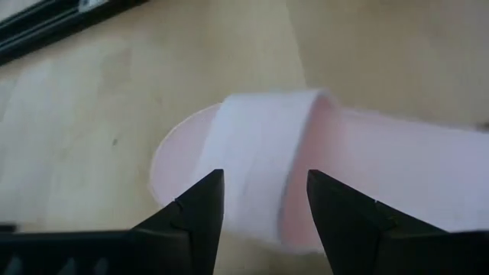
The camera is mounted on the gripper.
In the approach direction, what's the distance between the fingertips and the outer pink slide? Roughly 3.9 centimeters.
Q: lateral offset of the outer pink slide from the end effector's fingertips. 6.8 centimeters right.
